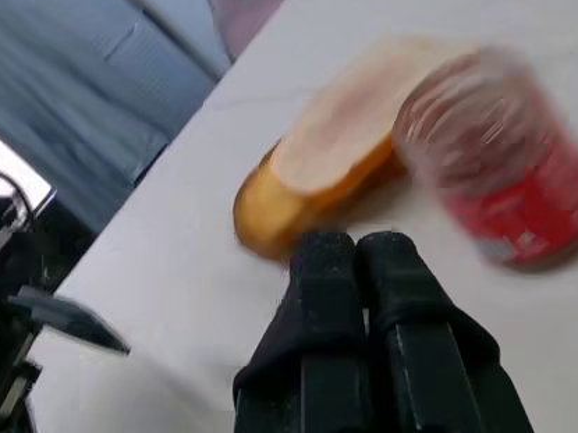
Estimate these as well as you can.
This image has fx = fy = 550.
Has the point at (478, 212) got more than 16 cm of space between it and the camera? -> Yes
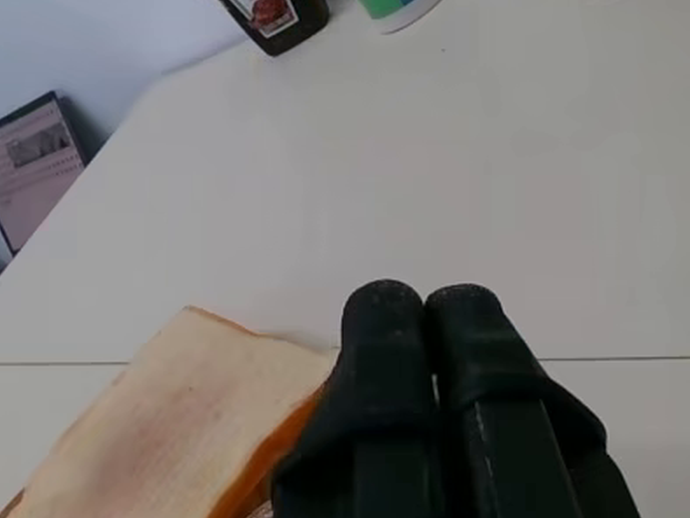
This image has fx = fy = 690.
Has the point at (494, 419) got more than 10 cm of space between it and the camera? -> No
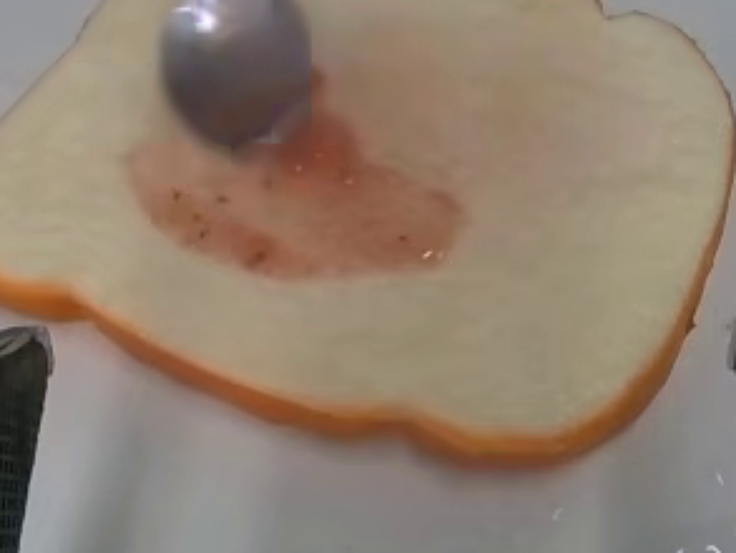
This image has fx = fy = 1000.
Has the point at (533, 23) got more than 10 cm of space between it and the camera? -> Yes
